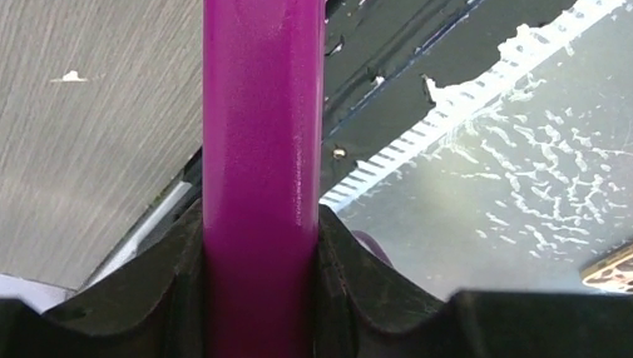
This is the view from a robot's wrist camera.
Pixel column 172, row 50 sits 12.2 inches from the camera.
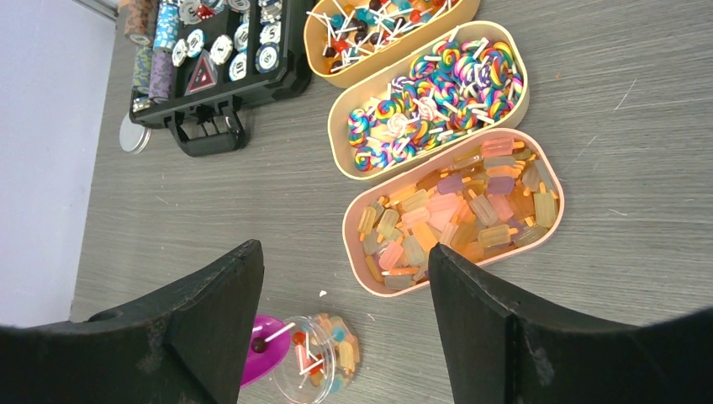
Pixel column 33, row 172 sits 27.8 inches from the camera.
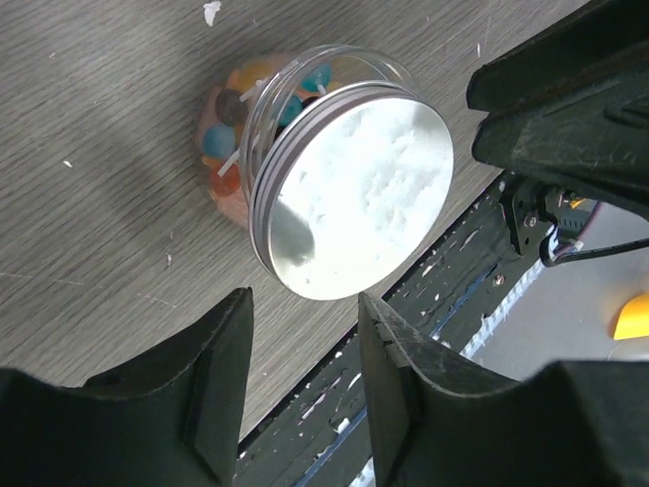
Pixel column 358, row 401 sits 12.0 inches from the camera.
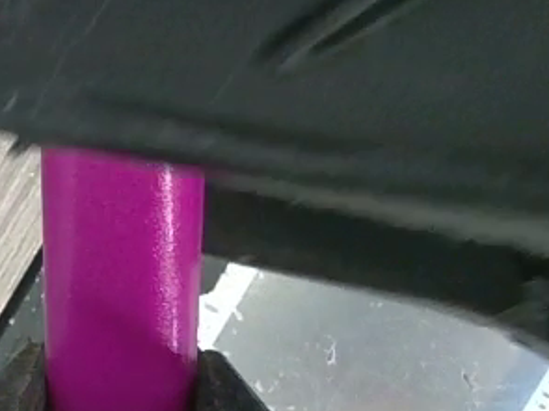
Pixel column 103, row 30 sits 3.2 inches from the camera.
